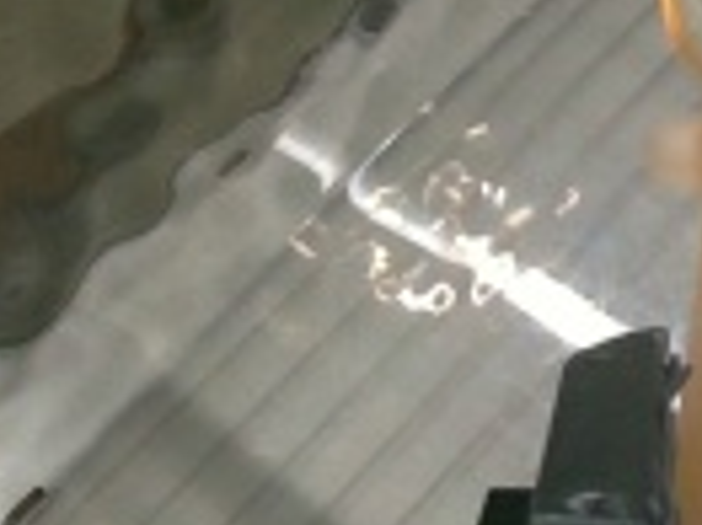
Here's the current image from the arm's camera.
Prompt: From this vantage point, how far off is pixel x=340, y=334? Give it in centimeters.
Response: Approximately 19 cm.

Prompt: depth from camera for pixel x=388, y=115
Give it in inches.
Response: 8 in, roughly.

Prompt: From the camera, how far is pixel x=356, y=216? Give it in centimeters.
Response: Maybe 20 cm.

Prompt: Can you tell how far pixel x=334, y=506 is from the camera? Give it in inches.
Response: That's 7 in.

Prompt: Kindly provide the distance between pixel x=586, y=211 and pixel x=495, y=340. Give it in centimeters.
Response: Around 3 cm.

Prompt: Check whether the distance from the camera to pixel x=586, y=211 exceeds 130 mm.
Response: Yes

